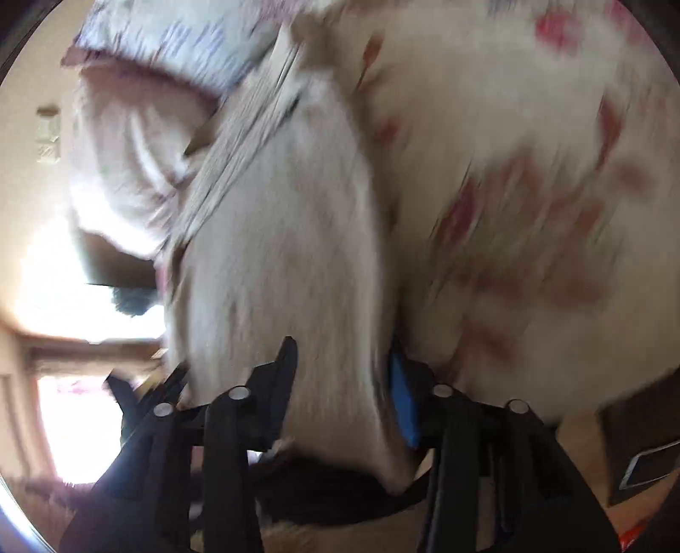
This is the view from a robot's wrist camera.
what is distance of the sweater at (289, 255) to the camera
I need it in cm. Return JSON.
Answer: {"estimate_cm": 16.8}
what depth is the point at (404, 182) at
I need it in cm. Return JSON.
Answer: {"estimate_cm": 12.4}
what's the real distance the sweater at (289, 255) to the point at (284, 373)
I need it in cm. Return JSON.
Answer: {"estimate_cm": 9.3}
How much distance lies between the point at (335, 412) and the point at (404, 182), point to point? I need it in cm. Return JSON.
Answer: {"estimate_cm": 12.5}
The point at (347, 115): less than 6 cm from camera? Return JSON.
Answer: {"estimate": false}
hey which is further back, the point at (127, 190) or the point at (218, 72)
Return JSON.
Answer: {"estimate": "point at (127, 190)"}
